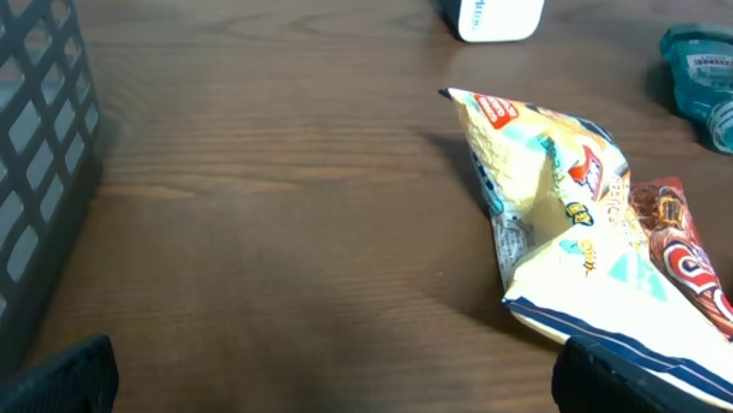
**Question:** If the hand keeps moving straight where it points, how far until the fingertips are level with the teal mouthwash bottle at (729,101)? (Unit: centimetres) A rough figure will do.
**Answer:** ~28 centimetres

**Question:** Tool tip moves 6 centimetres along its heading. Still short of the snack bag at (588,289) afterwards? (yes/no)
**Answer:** yes

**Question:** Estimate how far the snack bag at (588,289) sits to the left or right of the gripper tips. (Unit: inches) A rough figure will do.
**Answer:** 4 inches right

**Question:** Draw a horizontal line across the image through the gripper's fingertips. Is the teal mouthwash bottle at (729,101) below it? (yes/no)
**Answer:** no

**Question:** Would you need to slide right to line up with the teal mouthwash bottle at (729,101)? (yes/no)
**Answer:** yes

